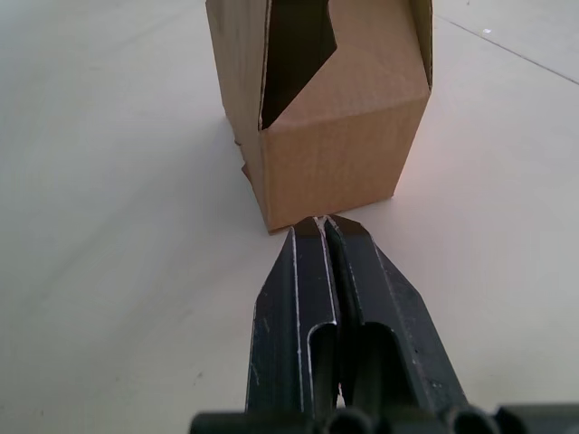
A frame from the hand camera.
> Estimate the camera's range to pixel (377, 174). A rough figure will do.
Around 166 millimetres.
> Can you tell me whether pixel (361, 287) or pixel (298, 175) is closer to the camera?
Looks like pixel (361, 287).
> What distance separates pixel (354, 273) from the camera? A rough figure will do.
The camera is 67 millimetres from pixel (354, 273).
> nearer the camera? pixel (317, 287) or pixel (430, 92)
pixel (317, 287)
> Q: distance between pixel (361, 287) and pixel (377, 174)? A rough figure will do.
That's roughly 111 millimetres.
